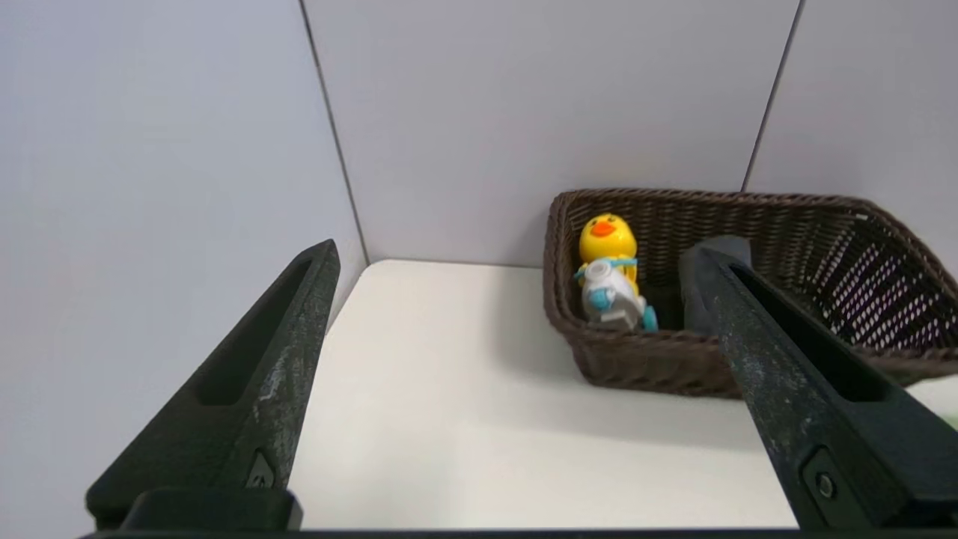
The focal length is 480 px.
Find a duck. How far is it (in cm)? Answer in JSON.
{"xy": [607, 240], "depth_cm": 42.8}
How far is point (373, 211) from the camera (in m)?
0.549
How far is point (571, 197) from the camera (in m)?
0.470
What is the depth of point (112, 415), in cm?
26.1
